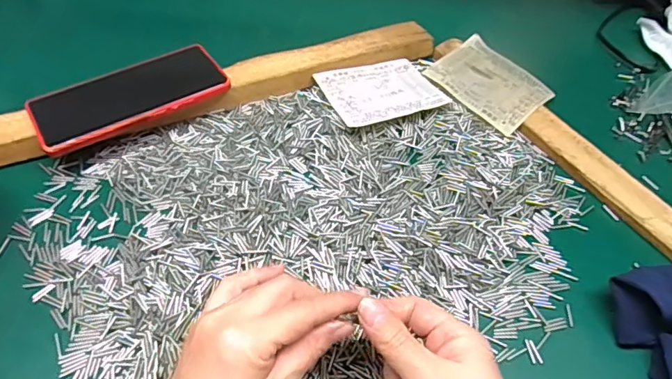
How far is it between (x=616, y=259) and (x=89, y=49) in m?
0.58

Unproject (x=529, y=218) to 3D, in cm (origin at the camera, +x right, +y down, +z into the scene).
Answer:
(16.5, 2.5, 42.9)

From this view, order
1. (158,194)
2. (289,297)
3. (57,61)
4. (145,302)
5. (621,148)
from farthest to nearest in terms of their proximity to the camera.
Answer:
(57,61), (621,148), (158,194), (145,302), (289,297)

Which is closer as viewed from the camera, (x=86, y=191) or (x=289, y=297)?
(x=289, y=297)

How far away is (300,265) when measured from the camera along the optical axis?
0.39 meters

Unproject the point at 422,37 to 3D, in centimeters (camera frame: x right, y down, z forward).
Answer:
(9.2, -16.0, 53.4)

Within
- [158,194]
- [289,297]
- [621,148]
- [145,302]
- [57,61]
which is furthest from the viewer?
[57,61]

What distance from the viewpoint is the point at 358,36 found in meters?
0.54

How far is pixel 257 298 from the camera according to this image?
0.28 metres

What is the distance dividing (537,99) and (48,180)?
0.46 meters

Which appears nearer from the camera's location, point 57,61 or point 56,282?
point 56,282

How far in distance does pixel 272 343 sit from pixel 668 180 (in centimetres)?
40.8

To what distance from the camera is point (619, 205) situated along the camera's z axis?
17.06 inches

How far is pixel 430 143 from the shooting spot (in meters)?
0.48

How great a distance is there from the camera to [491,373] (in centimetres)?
26.9

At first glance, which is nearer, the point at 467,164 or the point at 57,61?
the point at 467,164

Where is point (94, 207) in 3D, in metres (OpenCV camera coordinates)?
(-0.200, 0.015, 0.417)

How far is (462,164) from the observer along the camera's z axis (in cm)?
45.8

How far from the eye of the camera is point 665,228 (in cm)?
41.4

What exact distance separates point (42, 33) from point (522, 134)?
1.793ft

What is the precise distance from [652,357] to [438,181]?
0.20 metres

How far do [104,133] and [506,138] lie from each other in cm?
35.9

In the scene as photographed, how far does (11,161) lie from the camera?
1.419 ft
